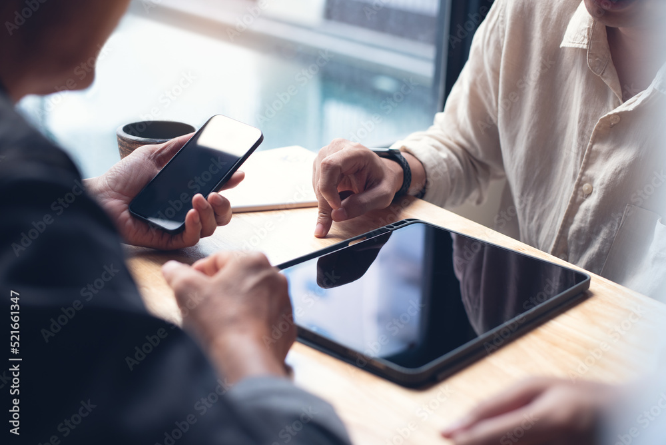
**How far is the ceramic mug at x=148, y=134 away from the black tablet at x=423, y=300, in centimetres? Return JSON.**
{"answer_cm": 38.8}

